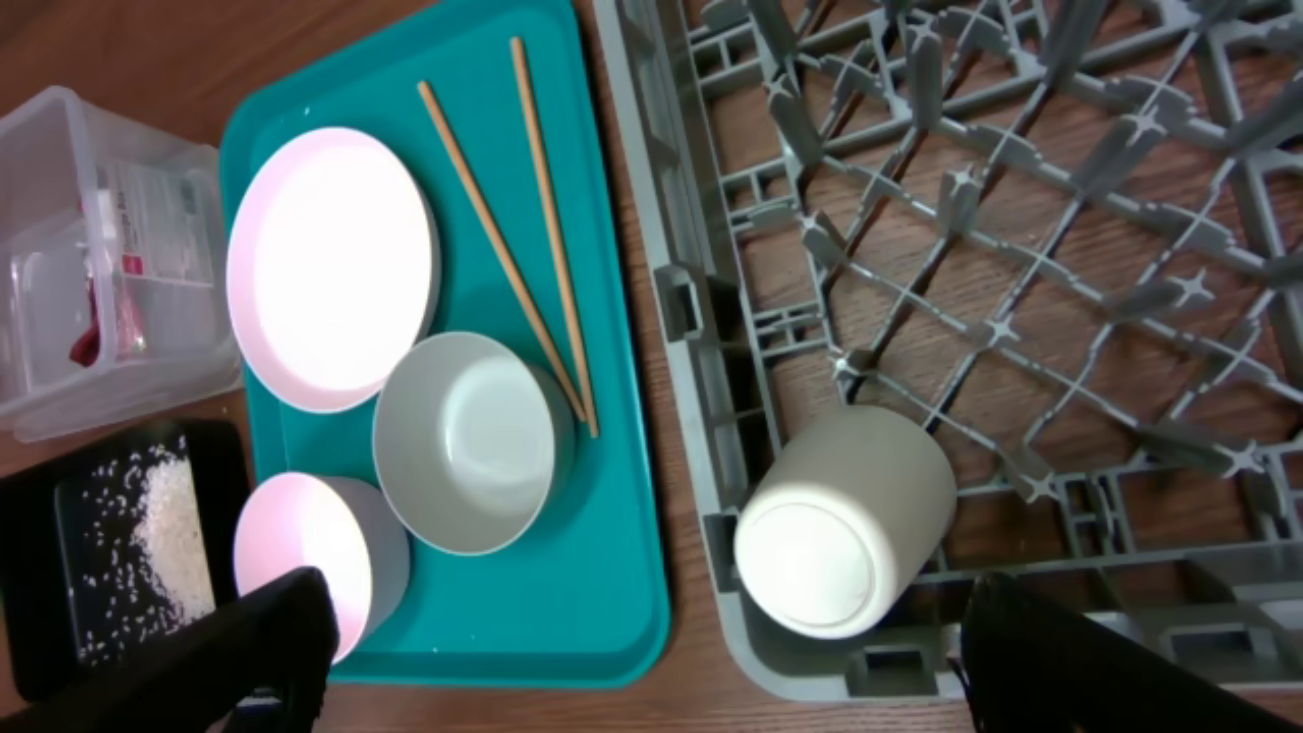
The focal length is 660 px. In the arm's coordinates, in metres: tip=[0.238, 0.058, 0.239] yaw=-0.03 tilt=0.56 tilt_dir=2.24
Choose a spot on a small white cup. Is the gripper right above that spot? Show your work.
Small white cup: at (845, 540)
Spot straight below the gripper: (803, 461)
Error right in the picture ~ 0.016 m
Error up in the picture ~ -0.022 m
Picture right, in the arm's axes = (cos(yaw), sin(yaw)) = (cos(-0.03), sin(-0.03)) = (1.000, -0.030)
Picture up, in the arm's axes = (-sin(yaw), cos(yaw)) = (0.030, 1.000)
Move = error right * picture right + error up * picture up = 0.016 * (1.000, -0.030) + (-0.022) * (0.030, 1.000) = (0.015, -0.022) m
New position = tip + move = (0.238, 0.058) + (0.015, -0.022) = (0.253, 0.036) m
Length of the move = sqrt(0.015**2 + (-0.022)**2) = 0.027 m
Lined up (within 0.02 m)? 0.027 >= 0.02, so no
